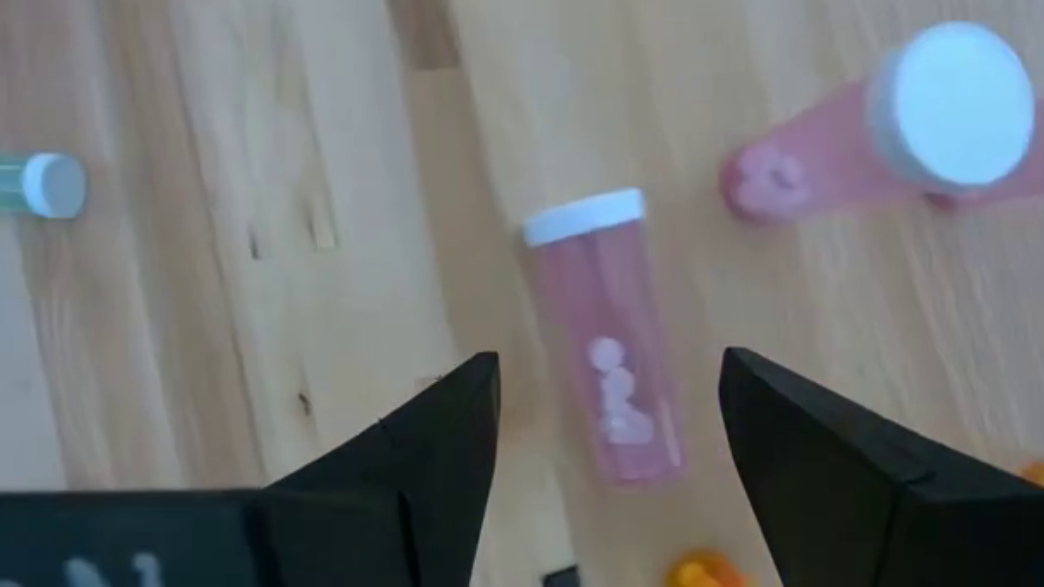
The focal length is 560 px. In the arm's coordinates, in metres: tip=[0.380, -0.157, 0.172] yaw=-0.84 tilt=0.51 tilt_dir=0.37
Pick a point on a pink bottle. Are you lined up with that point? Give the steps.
Pink bottle: at (922, 130)
Spot straight below the gripper: (513, 356)
Gap right in the image ≈ 0.102 m
Gap up in the image ≈ 0.069 m
Image right, in the arm's axes = (cos(yaw), sin(yaw)) = (cos(-0.84), sin(-0.84)) = (0.667, -0.745)
Image up, in the arm's axes = (-sin(yaw), cos(yaw)) = (0.745, 0.667)
Move = gap right × image right + gap up × image up = 0.102 × (0.667, -0.745) + 0.069 × (0.745, 0.667) = (0.119, -0.030) m
New position = tip + move = (0.380, -0.157) + (0.119, -0.030) = (0.499, -0.187) m
Distance to move = √(0.119² + (-0.030)²) = 0.123 m
Lined up (within 0.02 m)? 0.123 ≥ 0.02, so no
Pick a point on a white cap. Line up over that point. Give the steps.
White cap: at (949, 92)
Spot straight below the gripper: (513, 356)
Gap right in the image ≈ 0.111 m
Gap up in the image ≈ 0.080 m
Image right, in the arm's axes = (cos(yaw), sin(yaw)) = (cos(-0.84), sin(-0.84)) = (0.667, -0.745)
Image up, in the arm's axes = (-sin(yaw), cos(yaw)) = (0.745, 0.667)
Move = gap right × image right + gap up × image up = 0.111 × (0.667, -0.745) + 0.080 × (0.745, 0.667) = (0.134, -0.029) m
New position = tip + move = (0.380, -0.157) + (0.134, -0.029) = (0.514, -0.186) m
Distance to move = √(0.134² + (-0.029)²) = 0.137 m
Lined up before moving (within 0.02 m)? 0.137 ≥ 0.02, so no
